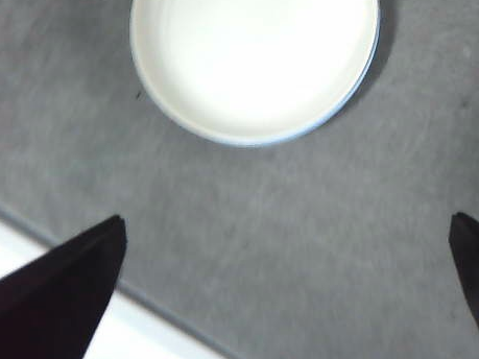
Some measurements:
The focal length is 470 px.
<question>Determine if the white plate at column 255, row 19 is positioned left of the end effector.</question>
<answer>Yes.</answer>
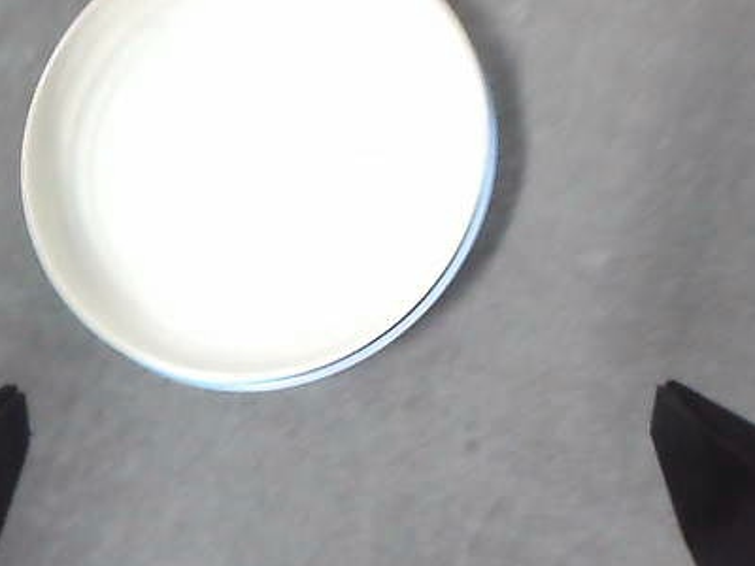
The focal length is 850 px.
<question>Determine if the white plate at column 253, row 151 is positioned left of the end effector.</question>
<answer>Yes.</answer>
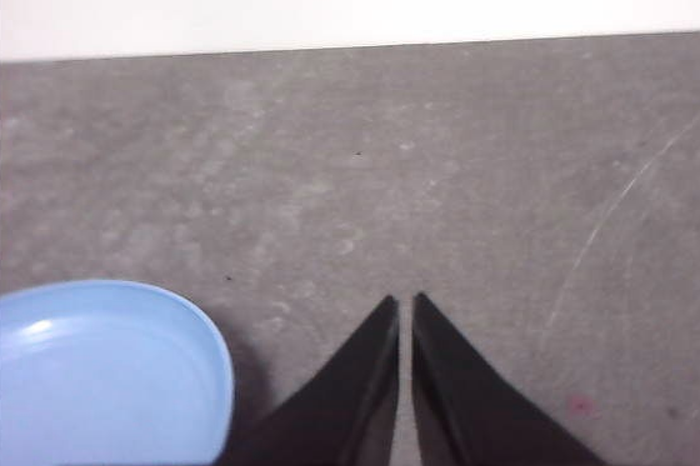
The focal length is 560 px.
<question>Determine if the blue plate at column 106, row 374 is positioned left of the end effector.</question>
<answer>Yes.</answer>
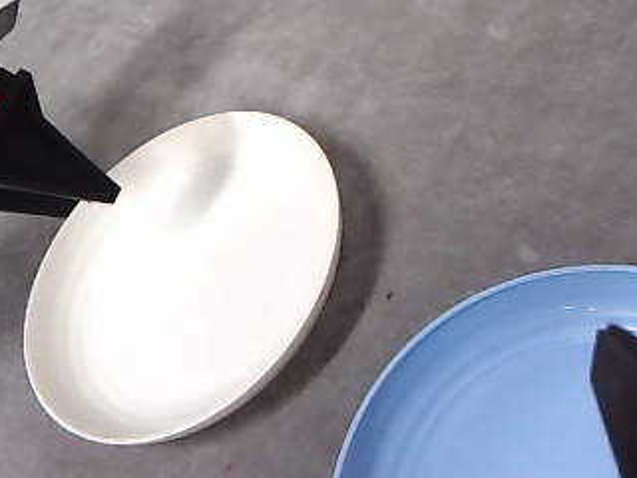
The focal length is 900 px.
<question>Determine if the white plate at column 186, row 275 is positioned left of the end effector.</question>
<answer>Yes.</answer>
